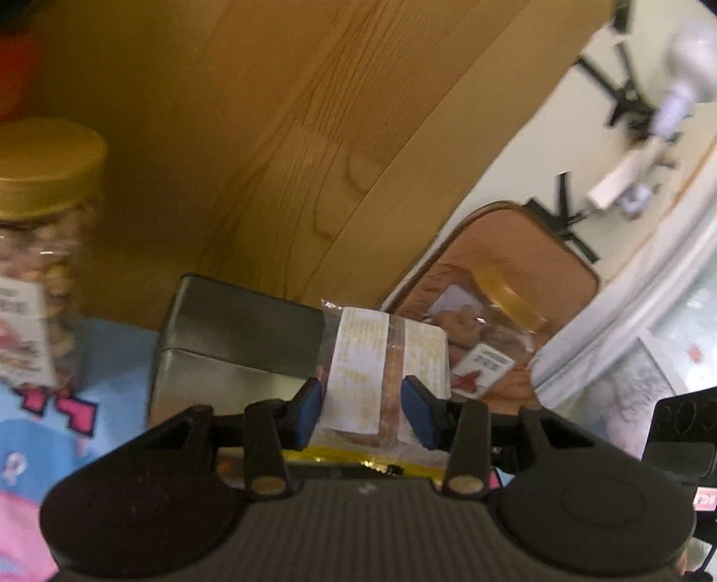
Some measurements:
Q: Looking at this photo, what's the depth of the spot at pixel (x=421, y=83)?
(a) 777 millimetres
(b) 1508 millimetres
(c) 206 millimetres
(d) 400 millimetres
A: c
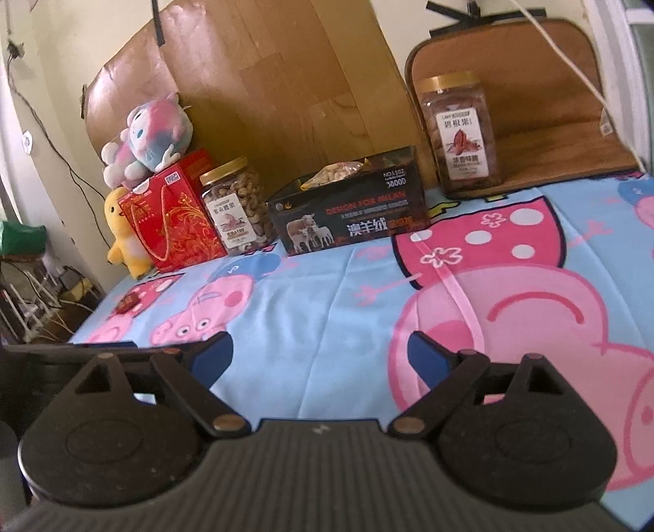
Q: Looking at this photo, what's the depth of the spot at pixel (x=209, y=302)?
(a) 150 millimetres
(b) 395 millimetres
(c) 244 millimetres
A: b
